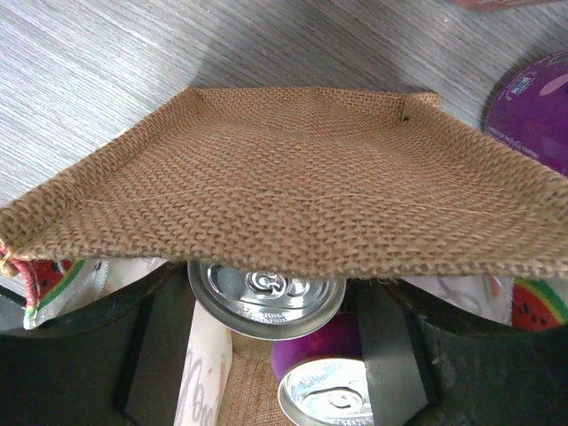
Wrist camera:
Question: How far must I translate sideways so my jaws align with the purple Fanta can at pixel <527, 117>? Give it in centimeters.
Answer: 10.7 centimeters to the right, more or less.

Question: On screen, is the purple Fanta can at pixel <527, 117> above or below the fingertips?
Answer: In the image, the purple Fanta can at pixel <527, 117> is above the fingertips.

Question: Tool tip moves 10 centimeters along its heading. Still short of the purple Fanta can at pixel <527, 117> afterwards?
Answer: No

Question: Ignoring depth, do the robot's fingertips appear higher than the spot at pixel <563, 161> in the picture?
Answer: No.

